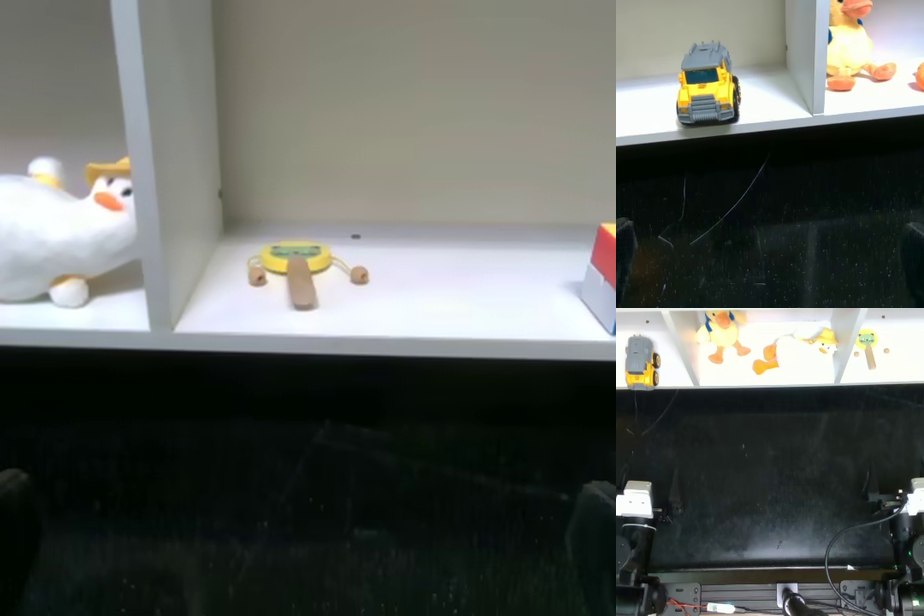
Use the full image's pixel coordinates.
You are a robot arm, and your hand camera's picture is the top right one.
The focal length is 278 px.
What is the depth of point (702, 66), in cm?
24.5
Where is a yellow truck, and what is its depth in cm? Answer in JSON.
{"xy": [707, 84], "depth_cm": 25.4}
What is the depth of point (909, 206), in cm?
30.7
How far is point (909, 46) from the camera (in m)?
0.400
